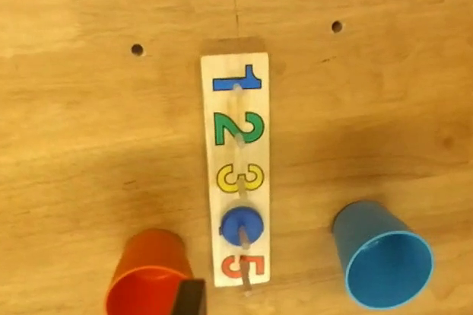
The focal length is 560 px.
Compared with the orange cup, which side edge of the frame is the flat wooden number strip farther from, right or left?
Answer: Left
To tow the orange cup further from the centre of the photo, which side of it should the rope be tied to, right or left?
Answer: Left
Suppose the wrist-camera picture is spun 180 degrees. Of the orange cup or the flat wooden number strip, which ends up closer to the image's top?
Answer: The orange cup
